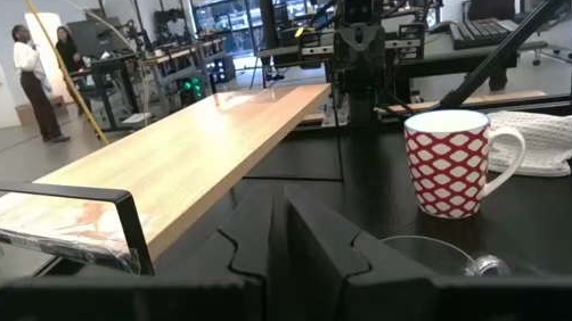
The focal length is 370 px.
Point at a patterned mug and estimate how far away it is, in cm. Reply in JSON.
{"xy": [450, 136], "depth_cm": 37.6}
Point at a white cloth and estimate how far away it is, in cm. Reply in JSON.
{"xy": [558, 136], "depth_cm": 46.1}
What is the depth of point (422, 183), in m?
0.422
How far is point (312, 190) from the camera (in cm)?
54.9
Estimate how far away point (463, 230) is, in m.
0.394
